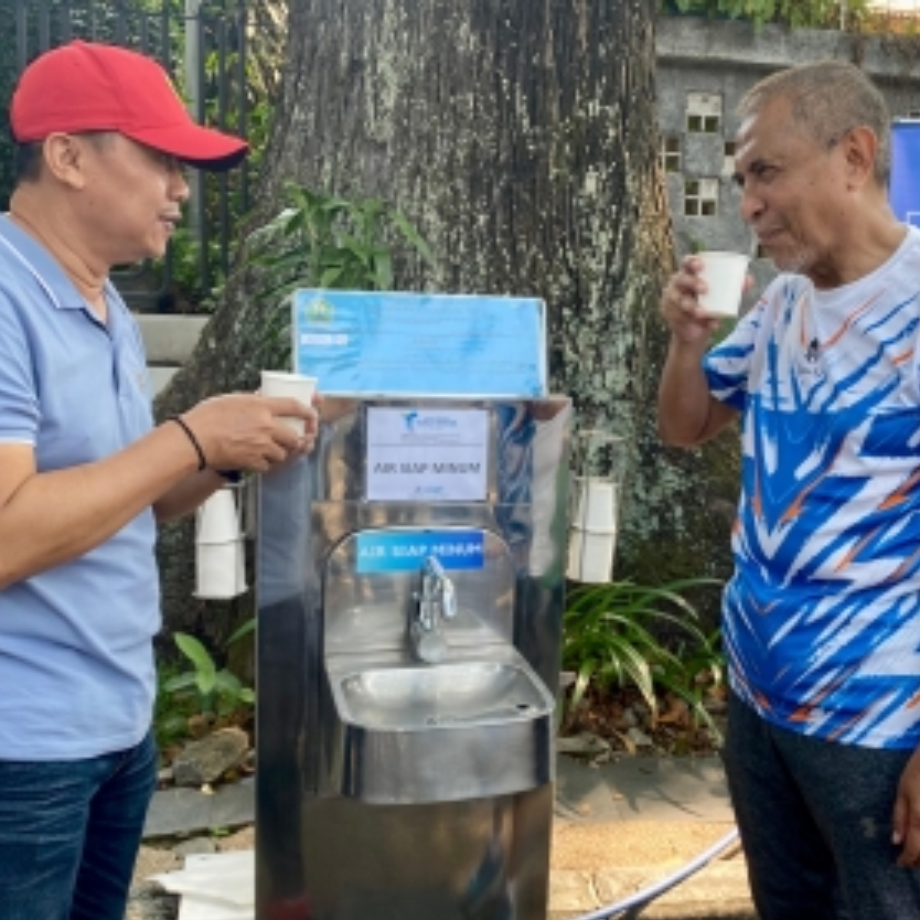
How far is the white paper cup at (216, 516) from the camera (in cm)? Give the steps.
Endpoints: (219, 489), (219, 543)
True span ≈ 9.8 cm
Apparent span = 543 - 489 = 54 px
Focal length ≈ 1320 px
Distance from the camera = focal length · true span / apparent span = 1320 · 9.8 / 54 = 239.6 cm
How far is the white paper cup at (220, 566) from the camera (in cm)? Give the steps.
Endpoints: (220, 542), (220, 599)
True span ≈ 10.3 cm
Apparent span = 599 - 542 = 57 px
Distance from the camera = focal length · true span / apparent span = 1320 · 10.3 / 57 = 238.5 cm
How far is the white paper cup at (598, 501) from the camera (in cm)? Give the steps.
Endpoints: (595, 476), (595, 533)
True span ≈ 11.5 cm
Apparent span = 533 - 476 = 57 px
Distance from the camera = focal length · true span / apparent span = 1320 · 11.5 / 57 = 266.3 cm
